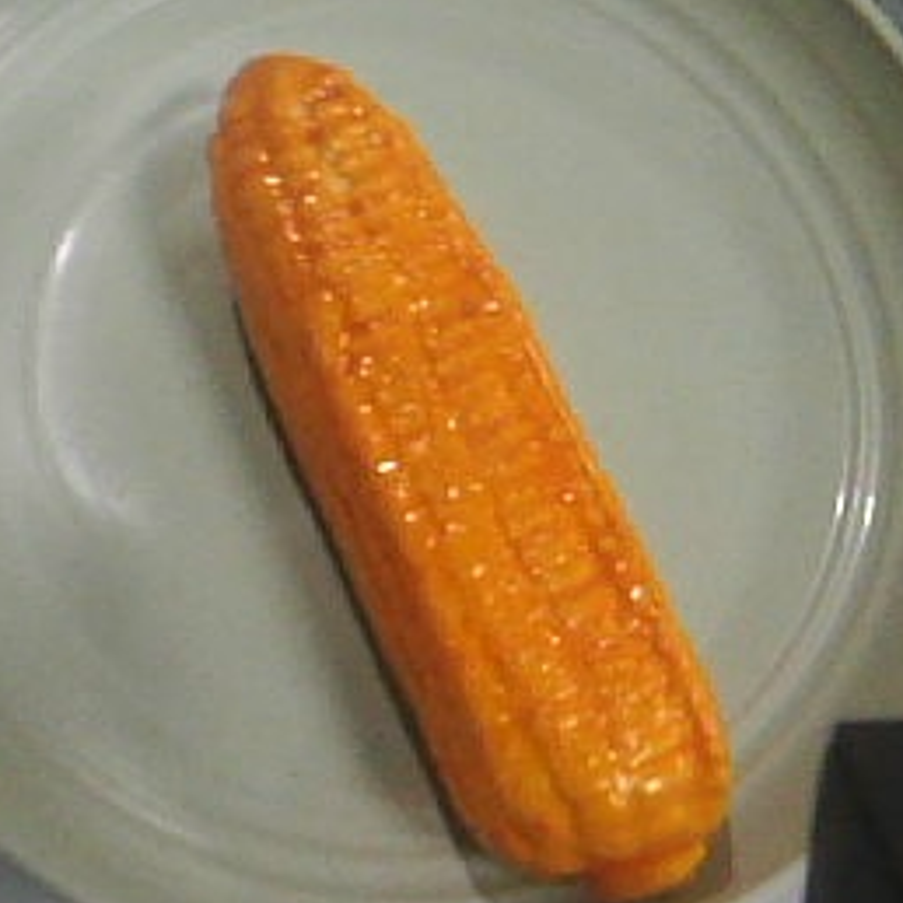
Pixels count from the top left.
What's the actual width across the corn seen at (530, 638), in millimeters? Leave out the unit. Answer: 41
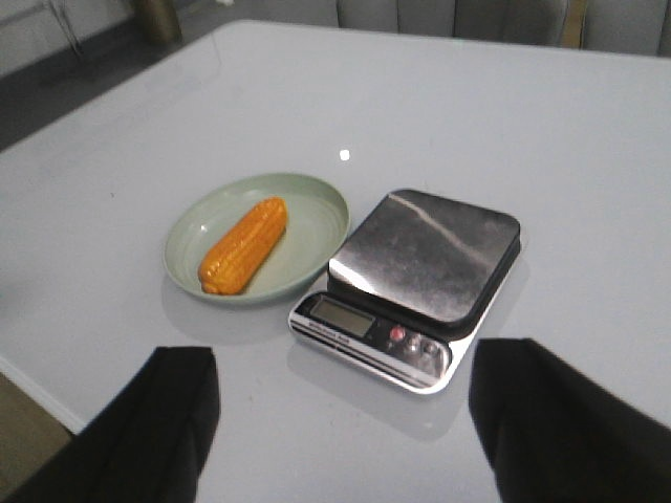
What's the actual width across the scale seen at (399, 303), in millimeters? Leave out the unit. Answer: 139
